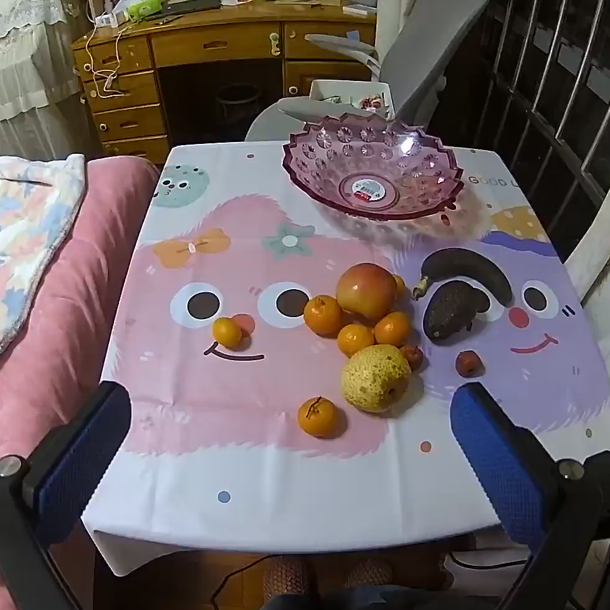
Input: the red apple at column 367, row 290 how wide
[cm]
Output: 6.5 cm
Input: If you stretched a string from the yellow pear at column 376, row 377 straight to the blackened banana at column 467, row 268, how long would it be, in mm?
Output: 230 mm
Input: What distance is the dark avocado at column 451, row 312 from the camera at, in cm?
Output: 40.1 cm
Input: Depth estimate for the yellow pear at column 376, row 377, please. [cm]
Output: 34.0 cm
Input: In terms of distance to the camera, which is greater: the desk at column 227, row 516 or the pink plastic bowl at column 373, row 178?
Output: The pink plastic bowl
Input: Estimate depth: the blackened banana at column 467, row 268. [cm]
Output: 47.2 cm
